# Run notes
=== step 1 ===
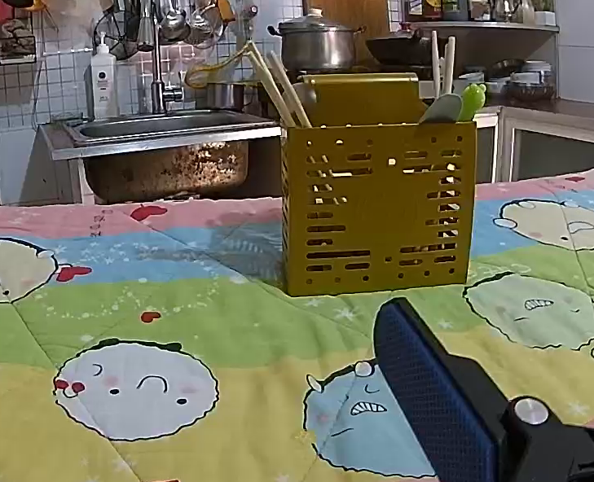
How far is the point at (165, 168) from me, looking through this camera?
About 120.9 cm.
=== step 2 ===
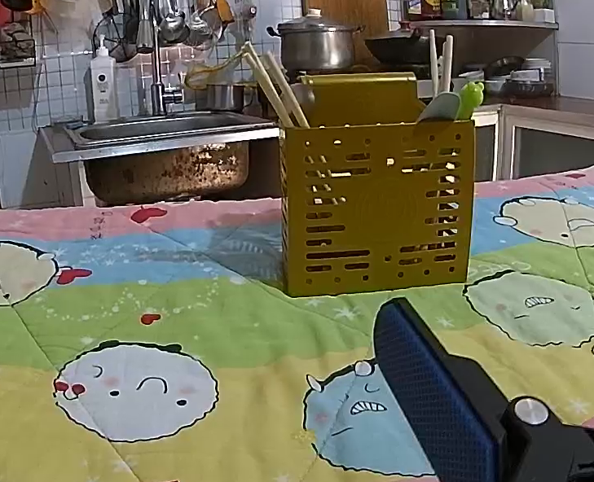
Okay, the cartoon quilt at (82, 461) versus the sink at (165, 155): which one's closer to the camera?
The cartoon quilt.
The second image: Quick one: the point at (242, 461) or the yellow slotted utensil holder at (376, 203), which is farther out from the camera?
The yellow slotted utensil holder at (376, 203).
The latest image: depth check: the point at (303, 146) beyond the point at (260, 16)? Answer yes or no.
No.
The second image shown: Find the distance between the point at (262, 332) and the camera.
About 33.7 cm.
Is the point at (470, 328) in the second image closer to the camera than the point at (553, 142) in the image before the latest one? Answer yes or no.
Yes.
